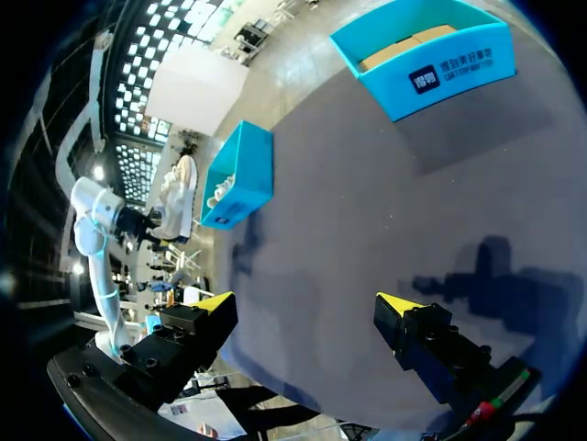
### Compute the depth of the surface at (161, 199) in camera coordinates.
43.8 centimeters.

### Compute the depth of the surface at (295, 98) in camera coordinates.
222.5 centimeters.

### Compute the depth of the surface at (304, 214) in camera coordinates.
48.7 centimeters.

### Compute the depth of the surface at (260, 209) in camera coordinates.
64.9 centimeters.

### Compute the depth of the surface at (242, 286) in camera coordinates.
66.5 centimeters.

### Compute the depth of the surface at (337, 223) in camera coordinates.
40.7 centimeters.

